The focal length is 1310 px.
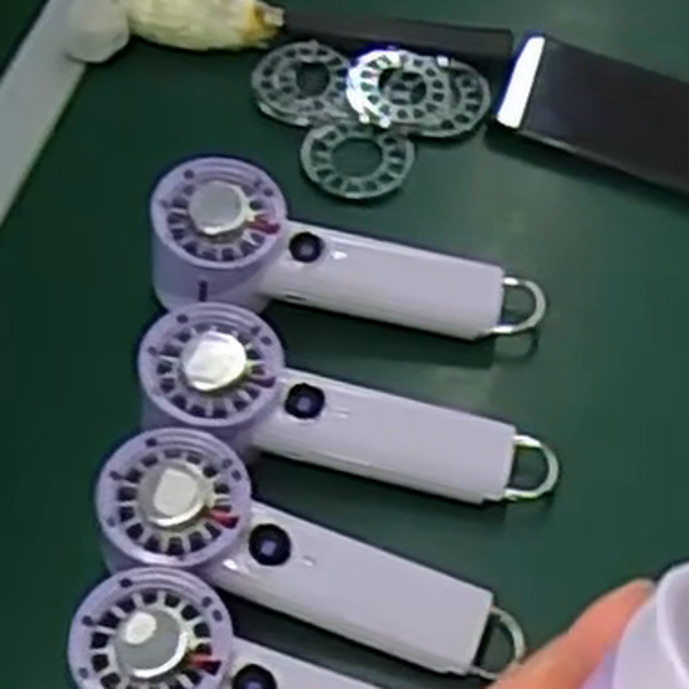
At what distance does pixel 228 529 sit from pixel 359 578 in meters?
0.062

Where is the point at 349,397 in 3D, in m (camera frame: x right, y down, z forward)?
(0.002, 0.025, 0.611)

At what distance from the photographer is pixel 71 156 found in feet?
2.555

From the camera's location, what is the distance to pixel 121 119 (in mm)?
761

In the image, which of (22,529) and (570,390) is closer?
(570,390)

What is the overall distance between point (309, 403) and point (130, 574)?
0.381ft

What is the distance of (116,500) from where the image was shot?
1.843 feet

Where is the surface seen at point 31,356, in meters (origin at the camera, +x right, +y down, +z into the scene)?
(-0.191, 0.007, 0.820)

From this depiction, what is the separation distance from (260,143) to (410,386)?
0.563 ft

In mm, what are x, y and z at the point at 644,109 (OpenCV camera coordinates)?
(171, -134, 742)

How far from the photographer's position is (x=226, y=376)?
59.9 centimetres

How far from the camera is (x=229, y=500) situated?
57.1 centimetres

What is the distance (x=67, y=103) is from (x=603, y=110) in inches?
12.08

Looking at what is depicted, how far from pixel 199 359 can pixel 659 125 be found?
0.310 m

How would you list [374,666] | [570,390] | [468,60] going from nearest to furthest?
1. [374,666]
2. [570,390]
3. [468,60]

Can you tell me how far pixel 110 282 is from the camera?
796mm

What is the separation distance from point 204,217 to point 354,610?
0.665 ft

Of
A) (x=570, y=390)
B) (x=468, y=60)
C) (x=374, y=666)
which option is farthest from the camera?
(x=468, y=60)

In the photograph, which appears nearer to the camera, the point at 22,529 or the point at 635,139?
the point at 635,139

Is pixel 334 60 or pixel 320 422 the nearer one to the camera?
pixel 320 422

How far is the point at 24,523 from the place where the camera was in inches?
32.69

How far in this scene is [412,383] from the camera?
0.675 meters

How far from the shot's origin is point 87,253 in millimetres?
797
